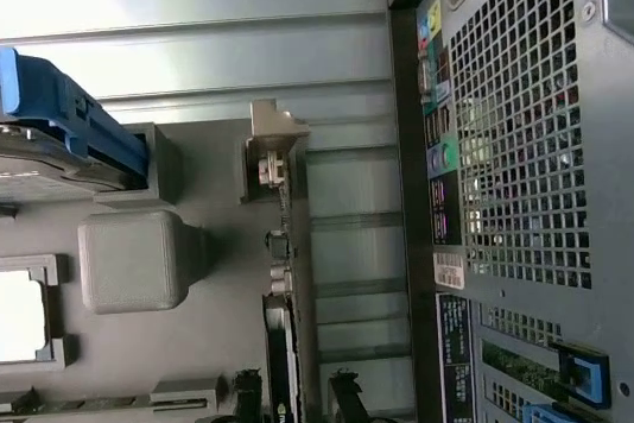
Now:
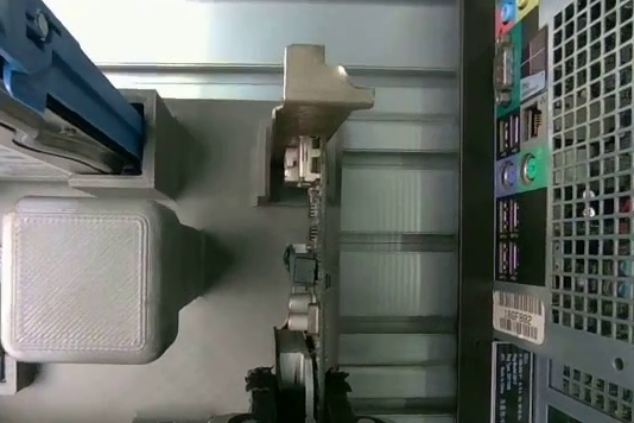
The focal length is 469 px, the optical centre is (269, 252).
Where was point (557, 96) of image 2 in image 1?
[458, 99]
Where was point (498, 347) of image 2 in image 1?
[440, 297]
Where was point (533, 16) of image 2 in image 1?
[439, 36]
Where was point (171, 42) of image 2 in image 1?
[159, 76]
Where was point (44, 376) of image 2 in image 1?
[84, 353]
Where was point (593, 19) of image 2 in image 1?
[470, 44]
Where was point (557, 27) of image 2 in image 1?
[453, 47]
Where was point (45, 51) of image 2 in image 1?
[86, 120]
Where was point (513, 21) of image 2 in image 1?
[428, 39]
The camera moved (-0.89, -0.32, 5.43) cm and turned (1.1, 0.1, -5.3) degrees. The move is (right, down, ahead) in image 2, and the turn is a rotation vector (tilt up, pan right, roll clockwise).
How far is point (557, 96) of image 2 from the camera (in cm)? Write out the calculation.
Same point in image 1: (458, 99)
Lens distortion: small
Without the rotation = (458, 99) rotated by (-1.1, -0.1, 5.3) degrees = (469, 127)
Shift in x = 469 - 557 = -88 px
Pixels from centre = 469 - 269 = 200 px
Depth = (focal length · move right - pixels from centre · move ahead) / shift = (469 · (-0.89) - 200 · 5.43) / (-88) = (-417.41 - 1086) / (-88) = -1503.41 / (-88) = 17.1 cm
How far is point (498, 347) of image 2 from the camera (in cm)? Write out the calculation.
Same point in image 1: (440, 297)
Lens distortion: small
Without the rotation = (440, 297) rotated by (-1.1, -0.1, 5.3) degrees = (434, 322)
Shift in x = 434 - 498 = -64 px
Pixels from centre = 434 - 269 = 165 px
Depth = (focal length · move right - pixels from centre · move ahead) / shift = (469 · (-0.89) - 165 · 5.43) / (-64) = (-417.41 - 895.95) / (-64) = -1313.36 / (-64) = 20.5 cm
